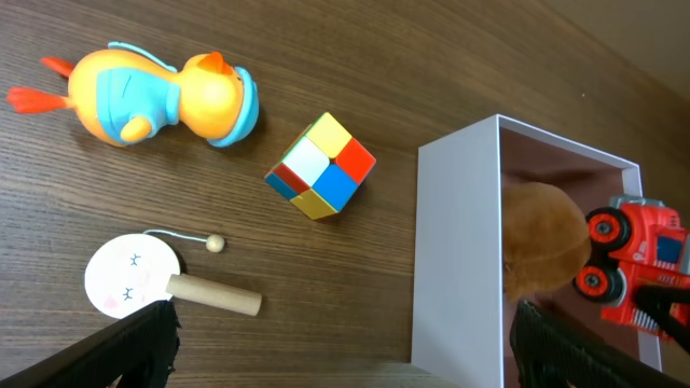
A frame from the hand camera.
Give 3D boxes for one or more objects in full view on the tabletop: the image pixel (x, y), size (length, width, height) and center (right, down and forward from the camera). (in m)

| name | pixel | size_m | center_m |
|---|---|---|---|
| yellow blue toy duck | [121, 93] | [0.120, 0.075, 0.053] | [-0.119, -0.057, 0.214] |
| colorful puzzle cube | [325, 166] | [0.053, 0.050, 0.052] | [-0.022, -0.016, 0.254] |

